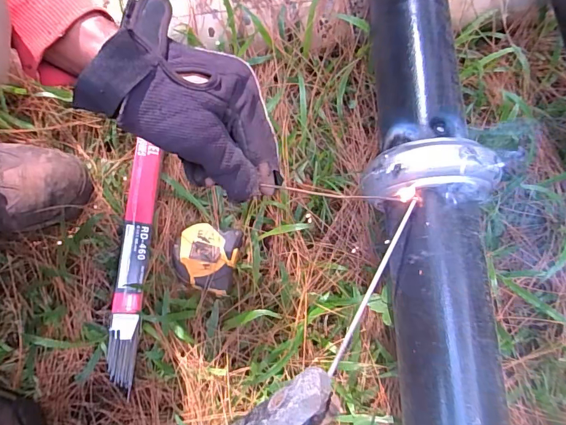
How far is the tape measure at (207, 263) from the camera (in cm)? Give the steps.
Endpoints: (211, 225), (195, 288)
Actual span ~ 7.8 cm
Apparent span = sqrt((211 - 195)**2 + (288 - 225)**2) = 65 px
Focal length ~ 410 px
Distance = focal length * actual span / apparent span = 410 * 7.8 / 65 = 49.2 cm
